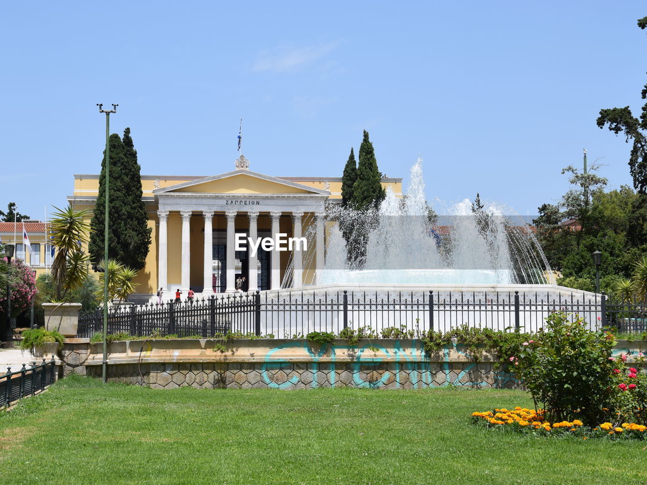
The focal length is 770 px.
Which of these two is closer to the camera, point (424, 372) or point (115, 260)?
point (424, 372)

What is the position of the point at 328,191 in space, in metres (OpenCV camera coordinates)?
(0.40, -3.72, 56.22)

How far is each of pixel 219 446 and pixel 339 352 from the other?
6.83 m

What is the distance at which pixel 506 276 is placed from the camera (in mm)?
30635

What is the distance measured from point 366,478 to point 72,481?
9.80 feet

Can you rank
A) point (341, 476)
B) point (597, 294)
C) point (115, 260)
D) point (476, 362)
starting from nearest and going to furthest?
point (341, 476)
point (476, 362)
point (597, 294)
point (115, 260)

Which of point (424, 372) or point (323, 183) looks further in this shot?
point (323, 183)

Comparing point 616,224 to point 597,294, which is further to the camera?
point 616,224

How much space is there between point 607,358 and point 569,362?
1.57 feet

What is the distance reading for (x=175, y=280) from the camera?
58.1 metres

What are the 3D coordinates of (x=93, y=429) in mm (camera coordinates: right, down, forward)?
(-3199, 2600, 10705)

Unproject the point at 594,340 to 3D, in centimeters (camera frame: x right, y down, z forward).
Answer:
(355, 129, 1002)

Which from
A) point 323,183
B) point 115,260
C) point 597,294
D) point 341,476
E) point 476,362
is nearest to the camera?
point 341,476

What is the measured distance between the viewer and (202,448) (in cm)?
927

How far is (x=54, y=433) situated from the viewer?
34.0 ft

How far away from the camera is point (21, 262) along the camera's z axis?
37.4 m

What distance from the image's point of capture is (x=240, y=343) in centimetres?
1620

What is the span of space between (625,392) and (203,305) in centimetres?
980

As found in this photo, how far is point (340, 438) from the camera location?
991 centimetres

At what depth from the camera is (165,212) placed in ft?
181

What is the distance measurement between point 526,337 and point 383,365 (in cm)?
369

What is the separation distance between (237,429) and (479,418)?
11.2ft

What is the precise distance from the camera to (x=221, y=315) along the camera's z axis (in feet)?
55.4
